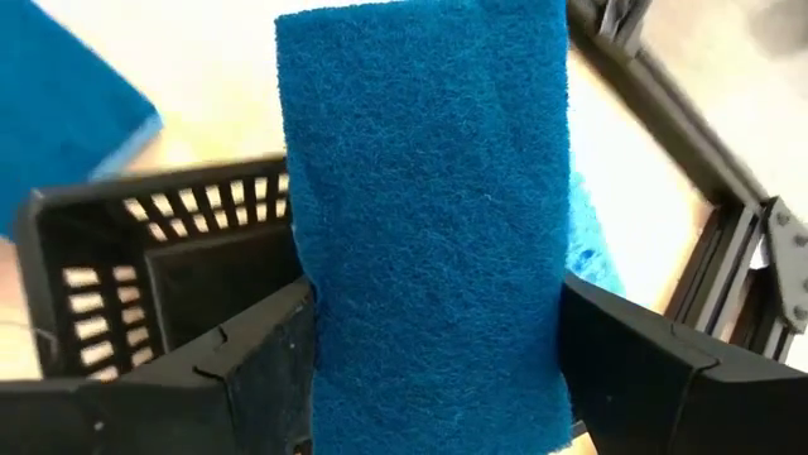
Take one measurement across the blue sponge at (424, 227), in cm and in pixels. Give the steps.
Actual span ≈ 5.8 cm
Edge pixels: (293, 229), (568, 226)
Span in pixels = sqrt((568 - 293)^2 + (229 - 226)^2) = 275 px
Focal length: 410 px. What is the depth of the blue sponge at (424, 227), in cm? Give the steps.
Distance = focal length * actual span / span in pixels = 410 * 5.8 / 275 = 8.6 cm
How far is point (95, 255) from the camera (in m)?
0.119
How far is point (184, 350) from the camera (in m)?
0.066
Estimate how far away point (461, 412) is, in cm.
9.0
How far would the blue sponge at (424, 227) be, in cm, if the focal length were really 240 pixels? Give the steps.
Distance = focal length * actual span / span in pixels = 240 * 5.8 / 275 = 5.1 cm
